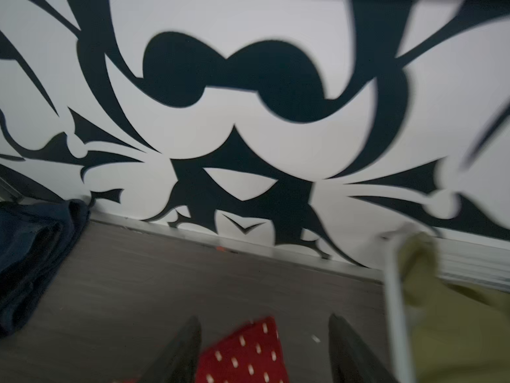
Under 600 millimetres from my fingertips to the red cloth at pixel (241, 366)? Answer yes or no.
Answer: Yes
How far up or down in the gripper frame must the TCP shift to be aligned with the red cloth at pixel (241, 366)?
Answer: Down by 274 millimetres
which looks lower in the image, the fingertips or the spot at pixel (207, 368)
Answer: The spot at pixel (207, 368)
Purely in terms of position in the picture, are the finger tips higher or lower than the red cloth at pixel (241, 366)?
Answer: Higher
